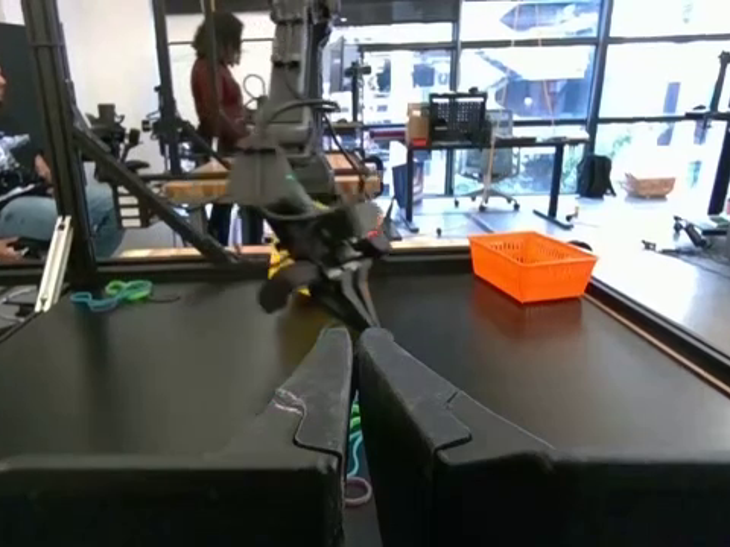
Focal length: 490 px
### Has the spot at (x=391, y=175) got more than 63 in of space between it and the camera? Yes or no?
Yes

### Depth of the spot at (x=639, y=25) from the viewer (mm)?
3684 mm

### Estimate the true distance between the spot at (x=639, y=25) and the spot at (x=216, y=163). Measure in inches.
131.5 in

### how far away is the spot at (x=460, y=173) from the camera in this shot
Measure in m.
3.886 m

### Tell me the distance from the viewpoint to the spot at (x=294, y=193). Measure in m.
0.481 m

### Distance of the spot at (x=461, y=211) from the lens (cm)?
395.8 cm

